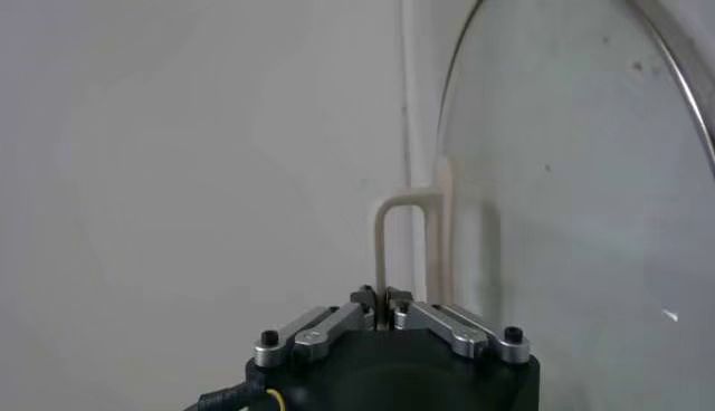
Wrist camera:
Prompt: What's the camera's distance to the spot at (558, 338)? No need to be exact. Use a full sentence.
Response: The spot at (558, 338) lies at roughly 16 cm from the camera.

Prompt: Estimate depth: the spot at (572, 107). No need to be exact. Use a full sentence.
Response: Relative to the camera, the spot at (572, 107) sits at a depth of 13 cm.

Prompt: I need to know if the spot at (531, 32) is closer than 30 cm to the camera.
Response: Yes.

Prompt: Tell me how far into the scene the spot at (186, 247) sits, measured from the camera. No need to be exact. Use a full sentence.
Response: The distance from the camera to the spot at (186, 247) is 57 cm.

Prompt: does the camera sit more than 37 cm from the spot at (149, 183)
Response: Yes.

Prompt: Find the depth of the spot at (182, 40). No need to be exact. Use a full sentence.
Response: The distance between the lens and the spot at (182, 40) is 54 cm.

